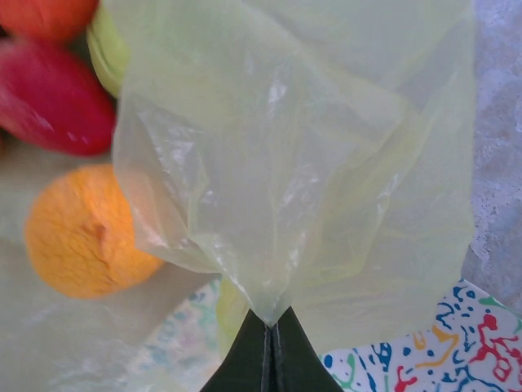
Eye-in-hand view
Operator: Which has more distance from the camera: the red apple or the yellow-orange fruit located at column 82, row 252?
Robot: the red apple
Operator: Looking at the yellow-orange fruit located at column 82, row 252, how wide is it?
Robot: 1.8in
